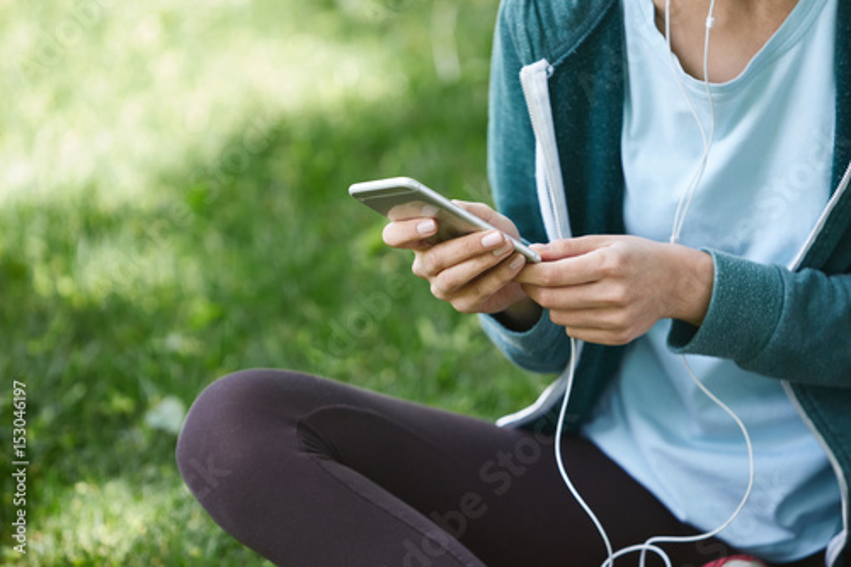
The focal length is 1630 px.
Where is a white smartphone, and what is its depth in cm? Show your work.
Position in the image: (426, 205)
Endpoints: (354, 184), (540, 256)
Span in pixels = sqrt((540 - 354)^2 + (256 - 184)^2) = 199 px
Real span ≈ 13.2 cm
Depth = focal length * real span / span in pixels = 1630 * 13.2 / 199 = 108.1 cm
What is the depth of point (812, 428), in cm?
118.6
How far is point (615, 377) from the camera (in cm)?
131.1
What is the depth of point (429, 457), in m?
1.251
